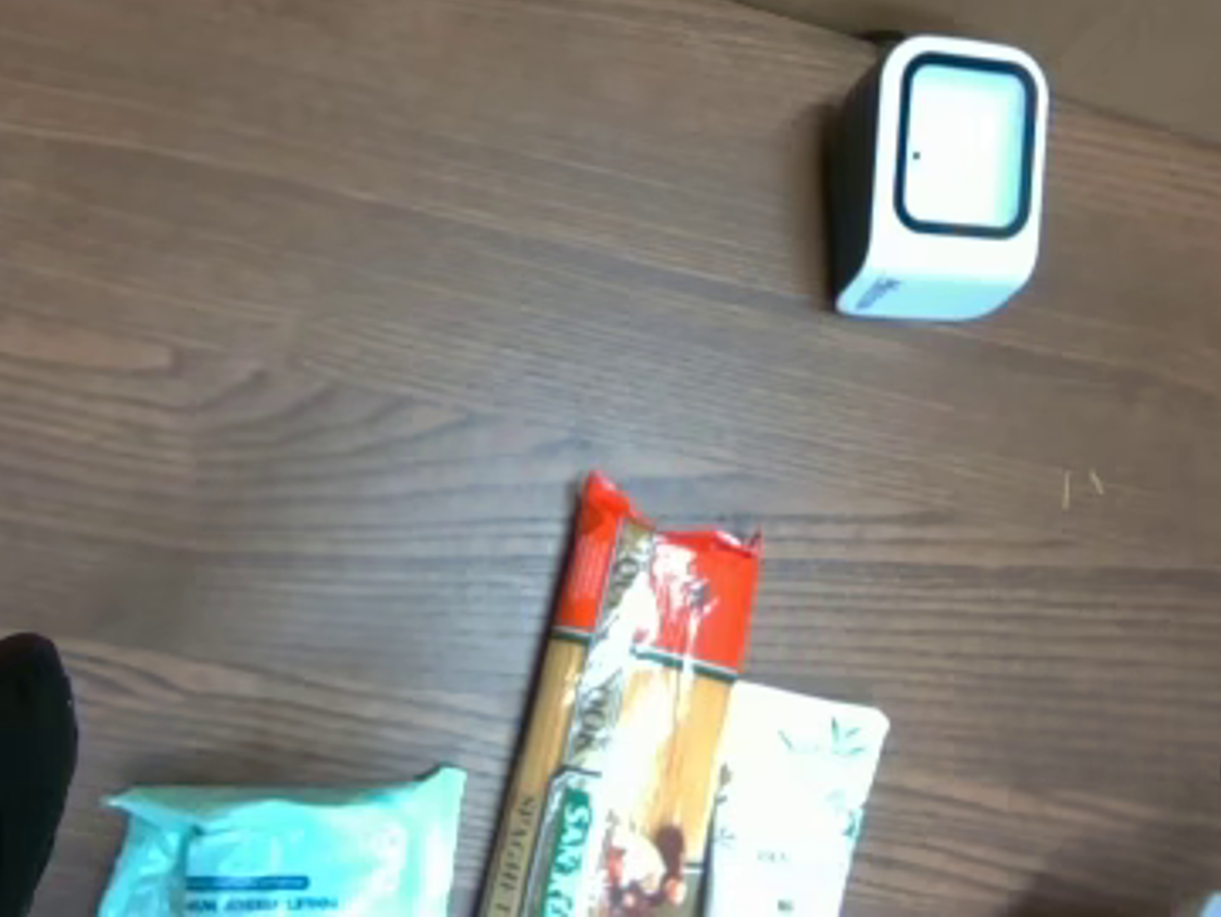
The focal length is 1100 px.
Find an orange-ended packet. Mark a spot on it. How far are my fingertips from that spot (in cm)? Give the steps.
Where the fingertips would meet: at (623, 700), depth: about 9.5 cm
Orange-ended packet: at (603, 837), depth: about 43.1 cm
Forward = object depth - fingertip depth = 43.1 - 9.5 = 33.6 cm
Right of the fingertips: about -1.1 cm
Down from the fingertips: about 17.3 cm
Distance = sqrt(forward^2 + right^2 + down^2) = sqrt(33.6^2 + (-1.1)^2 + 17.3^2) = 37.8 cm
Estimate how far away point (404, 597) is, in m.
0.472
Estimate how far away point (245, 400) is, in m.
0.479
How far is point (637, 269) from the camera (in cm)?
54.4
